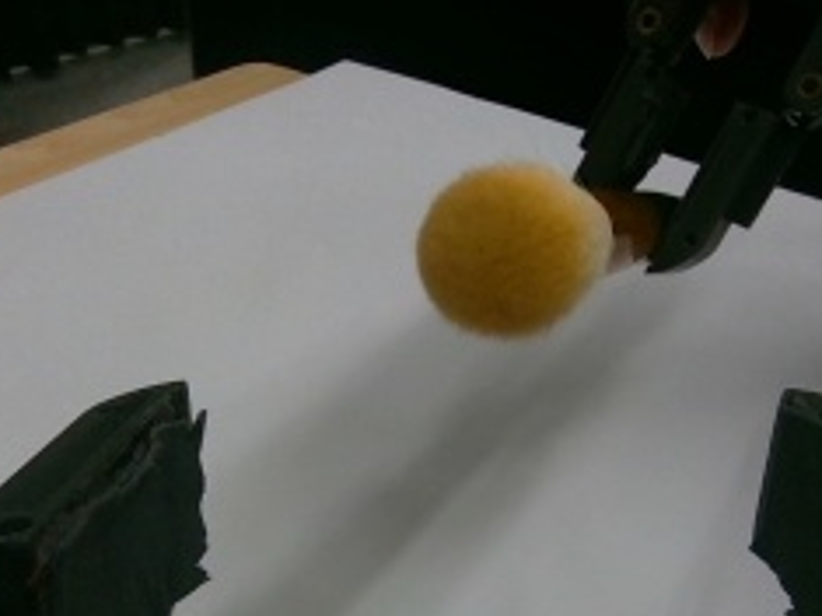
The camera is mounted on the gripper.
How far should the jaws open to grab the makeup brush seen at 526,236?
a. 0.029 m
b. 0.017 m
a. 0.029 m
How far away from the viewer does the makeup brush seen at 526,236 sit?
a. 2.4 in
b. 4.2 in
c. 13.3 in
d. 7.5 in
b. 4.2 in
